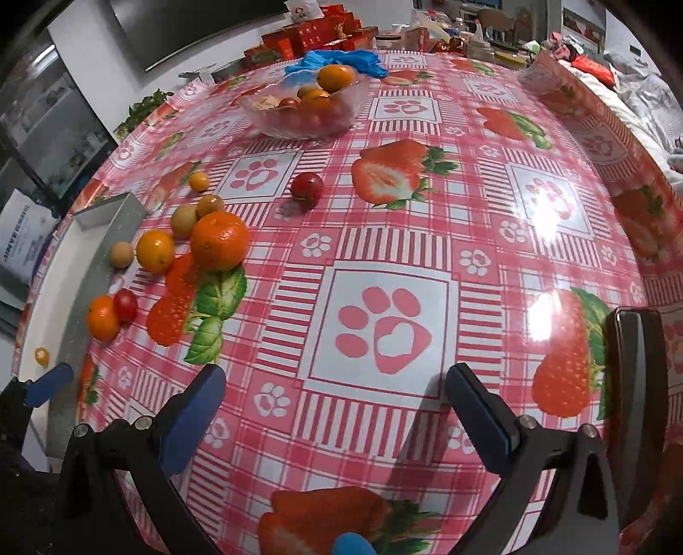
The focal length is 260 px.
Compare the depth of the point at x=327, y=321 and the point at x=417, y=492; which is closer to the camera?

The point at x=417, y=492

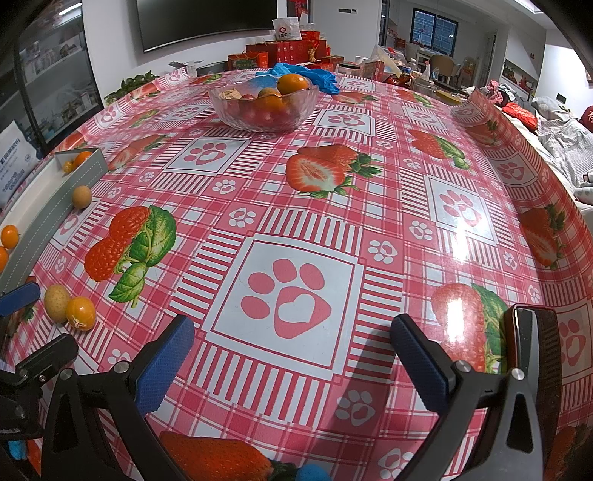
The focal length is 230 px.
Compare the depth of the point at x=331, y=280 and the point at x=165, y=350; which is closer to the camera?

The point at x=165, y=350

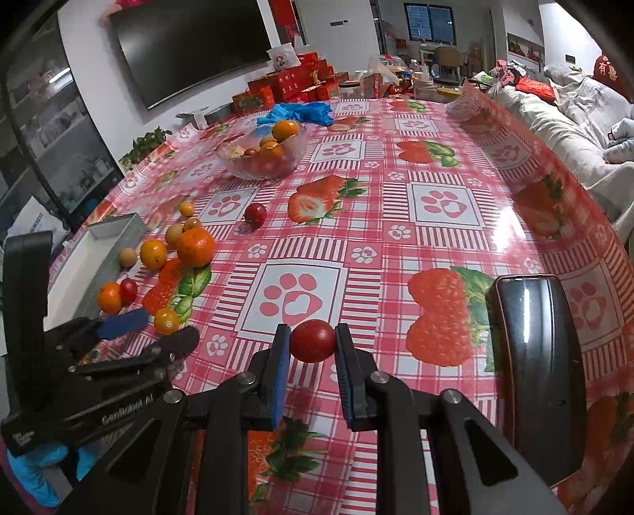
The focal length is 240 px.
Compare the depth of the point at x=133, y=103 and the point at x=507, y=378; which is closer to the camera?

The point at x=507, y=378

